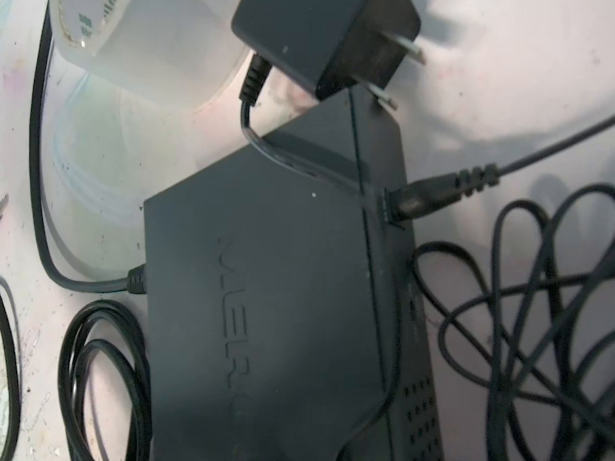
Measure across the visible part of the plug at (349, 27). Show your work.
True size ~ 5.6 cm
Endpoints: (233, 17), (418, 33)
Apparent size = sqrt((418 - 233)**2 + (33 - 17)**2) = 186 px
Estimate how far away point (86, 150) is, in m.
0.234
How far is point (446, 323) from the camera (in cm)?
9.8
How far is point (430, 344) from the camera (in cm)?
10.1
